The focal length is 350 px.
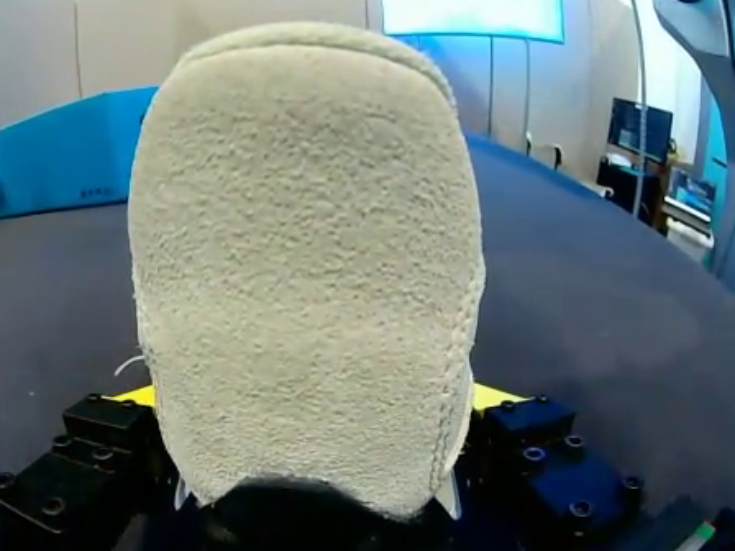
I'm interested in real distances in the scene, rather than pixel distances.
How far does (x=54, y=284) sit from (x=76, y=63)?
2.512 meters

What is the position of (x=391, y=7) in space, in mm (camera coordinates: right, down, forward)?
(198, -1544, 1581)

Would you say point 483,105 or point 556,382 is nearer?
point 556,382

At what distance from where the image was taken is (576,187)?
43.4 cm

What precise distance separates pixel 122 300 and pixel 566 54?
2.606m

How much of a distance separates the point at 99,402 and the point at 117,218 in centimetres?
32.5

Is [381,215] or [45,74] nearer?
[381,215]

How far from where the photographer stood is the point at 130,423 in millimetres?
57

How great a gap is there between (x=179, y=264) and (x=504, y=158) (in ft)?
2.023

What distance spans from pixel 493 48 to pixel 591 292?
7.232ft

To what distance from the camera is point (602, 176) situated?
2.024 meters

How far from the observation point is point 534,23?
1.228 meters

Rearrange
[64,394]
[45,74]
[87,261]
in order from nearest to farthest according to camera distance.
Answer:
[64,394], [87,261], [45,74]

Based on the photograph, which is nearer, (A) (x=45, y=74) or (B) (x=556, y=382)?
(B) (x=556, y=382)

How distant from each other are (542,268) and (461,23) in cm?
181.3

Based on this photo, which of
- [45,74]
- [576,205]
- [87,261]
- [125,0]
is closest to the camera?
[87,261]

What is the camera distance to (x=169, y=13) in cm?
176.9

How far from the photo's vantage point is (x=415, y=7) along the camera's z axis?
150.6cm

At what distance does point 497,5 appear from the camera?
1.270 m

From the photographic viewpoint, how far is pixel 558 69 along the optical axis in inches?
69.32

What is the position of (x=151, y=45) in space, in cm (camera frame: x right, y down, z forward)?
(-156.4, -172.4, 179.3)

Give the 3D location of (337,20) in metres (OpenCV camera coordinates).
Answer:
(-0.143, -1.655, 1.815)

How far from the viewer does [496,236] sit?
27.8 centimetres
